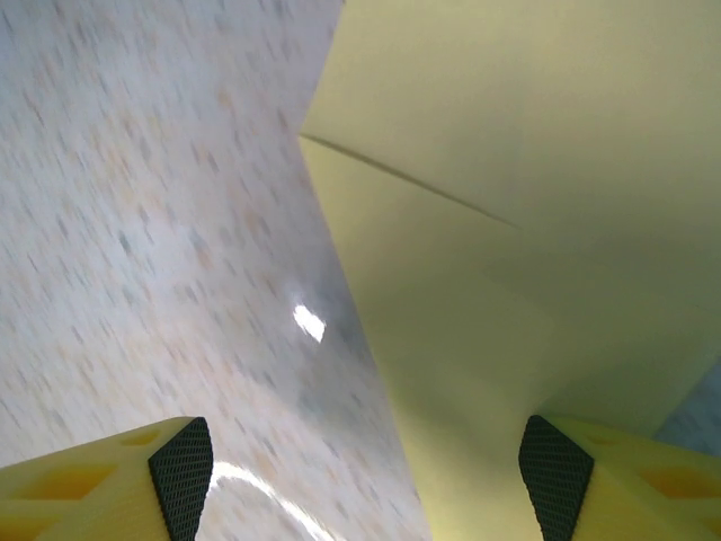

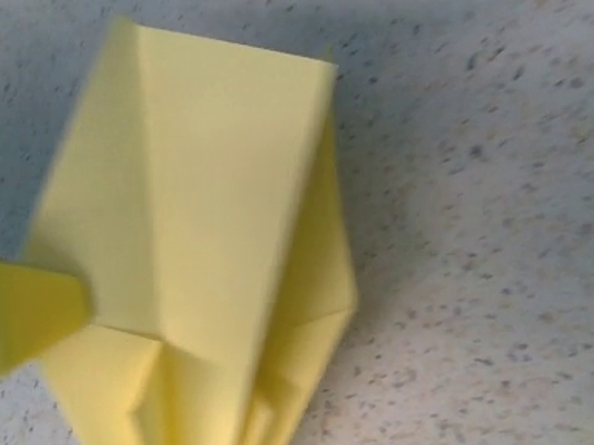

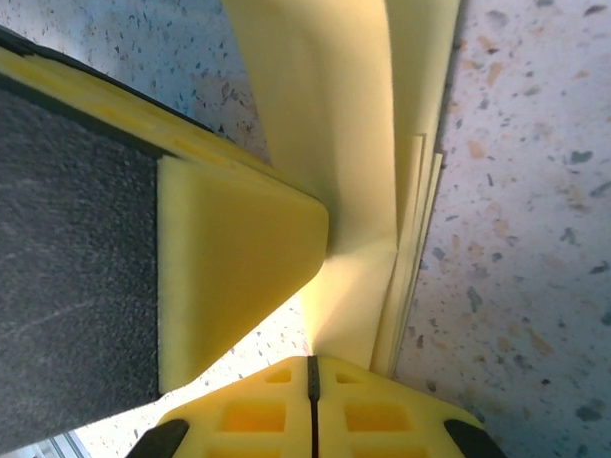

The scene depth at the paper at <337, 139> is 7 centimetres.
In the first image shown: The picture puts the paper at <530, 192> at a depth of 9 centimetres.
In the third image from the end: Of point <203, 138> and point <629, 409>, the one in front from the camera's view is point <629, 409>.
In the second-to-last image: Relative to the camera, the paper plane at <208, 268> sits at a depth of 18 centimetres.
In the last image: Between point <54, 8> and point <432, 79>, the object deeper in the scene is point <54, 8>.
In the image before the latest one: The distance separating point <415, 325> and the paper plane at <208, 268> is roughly 7 centimetres.
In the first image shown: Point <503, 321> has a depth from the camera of 9 centimetres.
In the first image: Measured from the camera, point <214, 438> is 13 centimetres away.
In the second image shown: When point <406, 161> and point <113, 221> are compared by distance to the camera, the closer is point <113, 221>.
